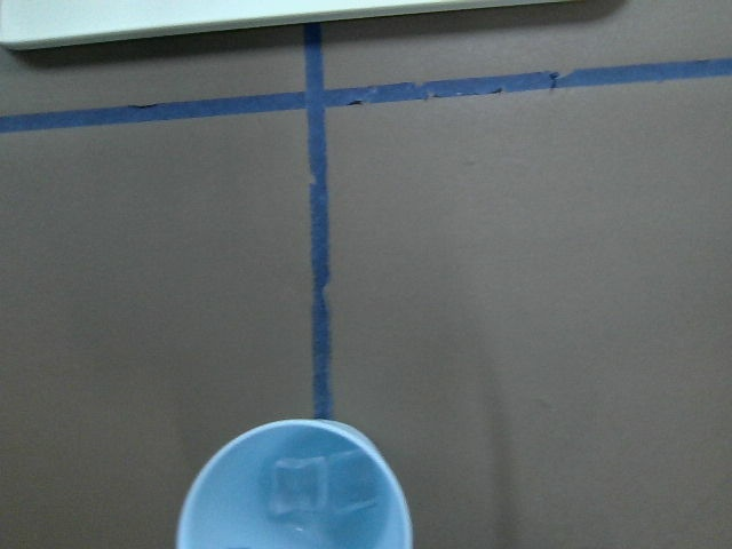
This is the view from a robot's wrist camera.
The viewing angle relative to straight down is 8°.
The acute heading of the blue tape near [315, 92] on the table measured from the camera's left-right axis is 88°.
